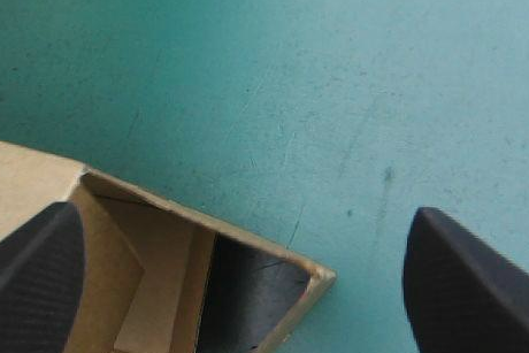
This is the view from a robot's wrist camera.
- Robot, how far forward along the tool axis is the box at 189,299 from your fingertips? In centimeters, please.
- 21.3 centimeters
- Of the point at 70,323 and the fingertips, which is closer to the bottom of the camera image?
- the point at 70,323
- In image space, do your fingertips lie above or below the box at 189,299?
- above
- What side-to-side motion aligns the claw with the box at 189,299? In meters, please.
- 0.035 meters left
